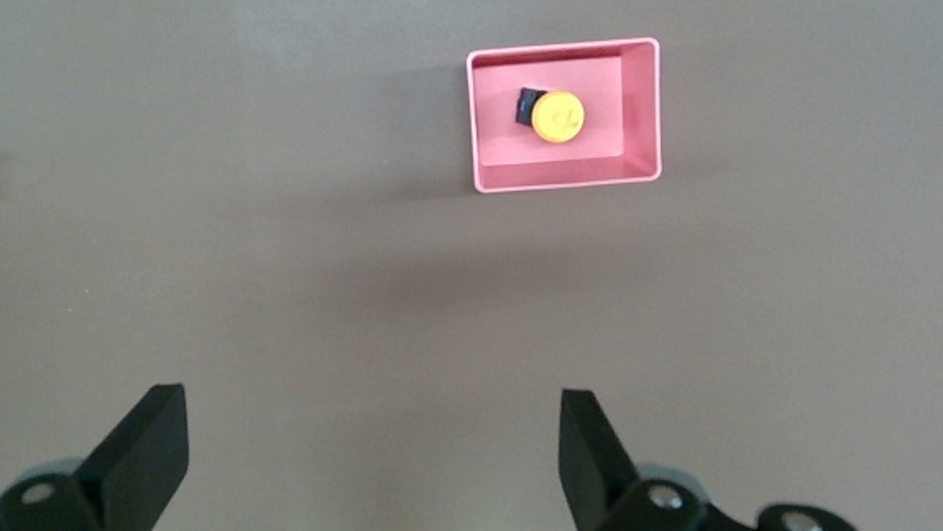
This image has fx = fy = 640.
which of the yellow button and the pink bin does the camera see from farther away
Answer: The pink bin
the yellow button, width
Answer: 0.038 meters
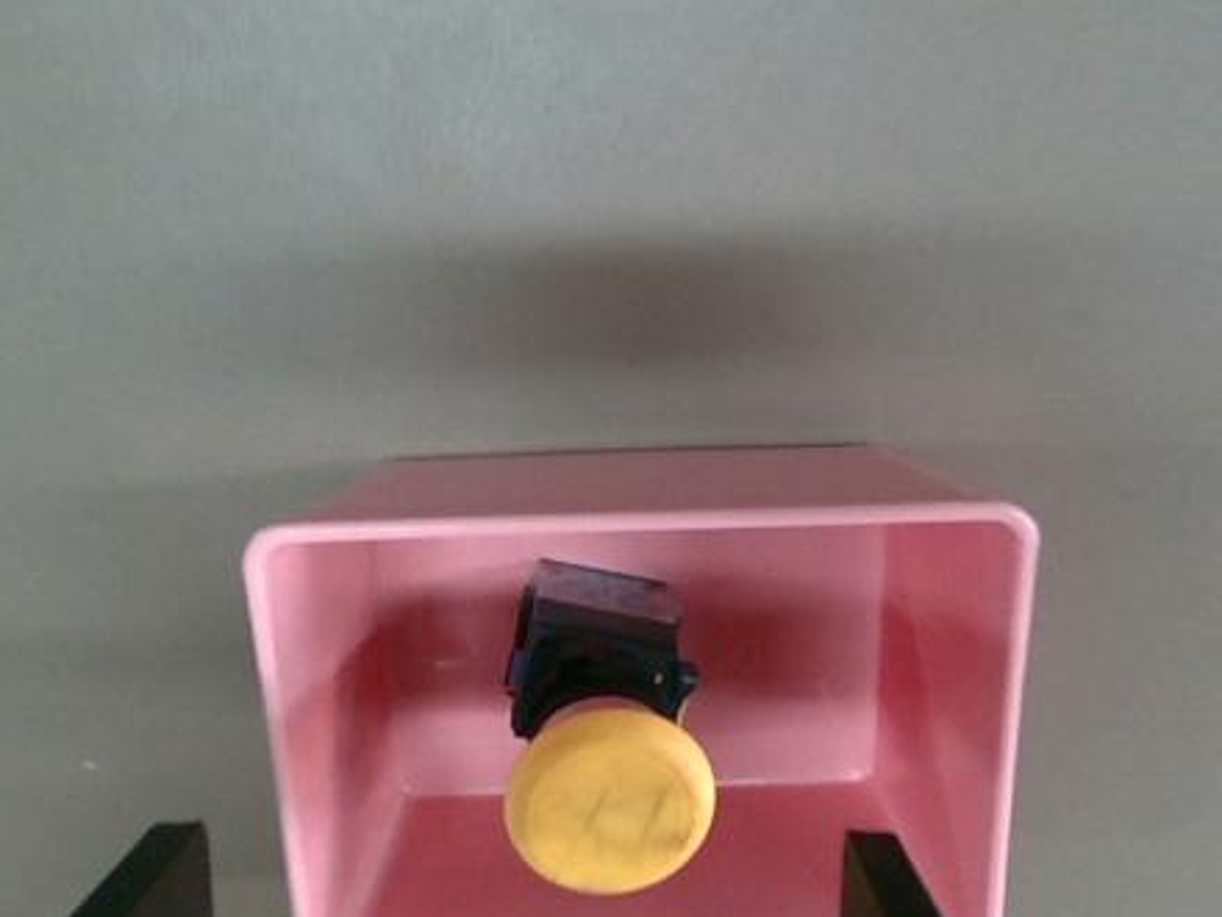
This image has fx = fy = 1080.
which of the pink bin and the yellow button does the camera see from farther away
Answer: The pink bin
